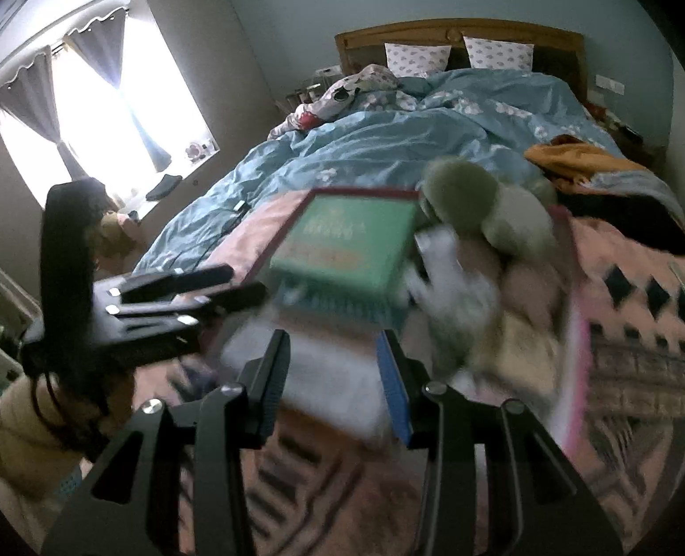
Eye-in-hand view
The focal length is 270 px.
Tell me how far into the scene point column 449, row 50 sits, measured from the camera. Roughly 44.1 inches.
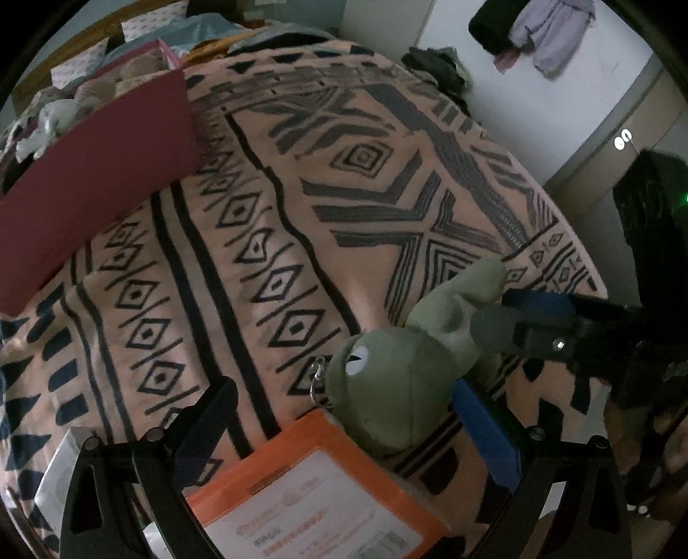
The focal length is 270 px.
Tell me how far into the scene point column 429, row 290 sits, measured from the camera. Roughly 7.4 inches.
